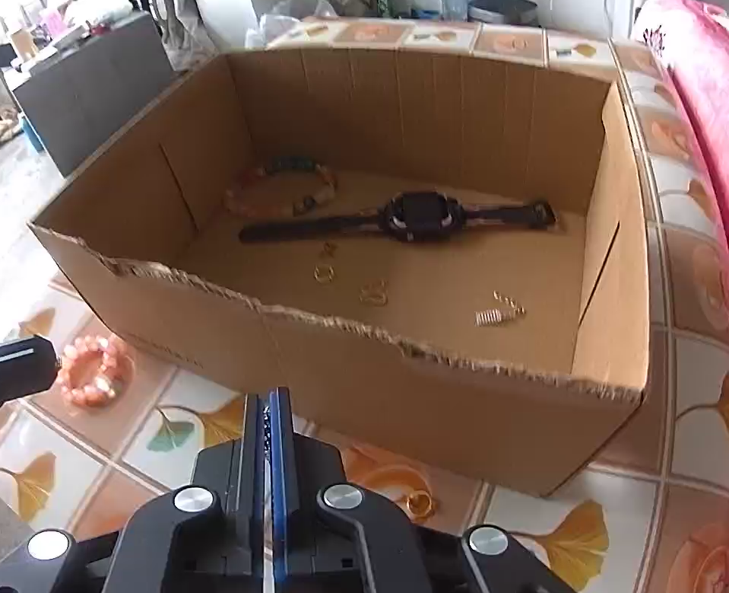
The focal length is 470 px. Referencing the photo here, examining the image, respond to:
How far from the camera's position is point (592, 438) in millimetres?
151

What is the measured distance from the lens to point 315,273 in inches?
12.40

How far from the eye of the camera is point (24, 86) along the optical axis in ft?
3.522

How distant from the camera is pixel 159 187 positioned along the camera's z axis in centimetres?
29.9

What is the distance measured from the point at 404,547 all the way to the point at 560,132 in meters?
0.293

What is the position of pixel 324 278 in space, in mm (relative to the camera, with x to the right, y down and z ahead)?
(-26, -12, 313)

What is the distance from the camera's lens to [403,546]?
0.071 meters

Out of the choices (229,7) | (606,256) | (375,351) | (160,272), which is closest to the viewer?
(375,351)

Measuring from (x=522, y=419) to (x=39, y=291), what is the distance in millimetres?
380

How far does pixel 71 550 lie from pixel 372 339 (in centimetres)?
11.1

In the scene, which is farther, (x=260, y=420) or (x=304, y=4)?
(x=304, y=4)

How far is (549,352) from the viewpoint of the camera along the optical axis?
263 mm

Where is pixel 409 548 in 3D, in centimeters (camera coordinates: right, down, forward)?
(0.9, 4.2, 7.1)

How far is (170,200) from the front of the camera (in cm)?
31.3

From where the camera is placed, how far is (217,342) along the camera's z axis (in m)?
0.213

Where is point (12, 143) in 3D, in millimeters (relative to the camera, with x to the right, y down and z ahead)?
(-1647, -759, 1689)

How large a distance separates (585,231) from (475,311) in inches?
4.59

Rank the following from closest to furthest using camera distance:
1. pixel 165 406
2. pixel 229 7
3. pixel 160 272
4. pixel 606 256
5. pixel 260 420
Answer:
pixel 260 420, pixel 160 272, pixel 606 256, pixel 165 406, pixel 229 7

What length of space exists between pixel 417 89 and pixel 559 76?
0.102 metres

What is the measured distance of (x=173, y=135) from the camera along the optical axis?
302mm

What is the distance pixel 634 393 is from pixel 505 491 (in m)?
0.114

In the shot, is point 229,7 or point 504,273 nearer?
point 504,273
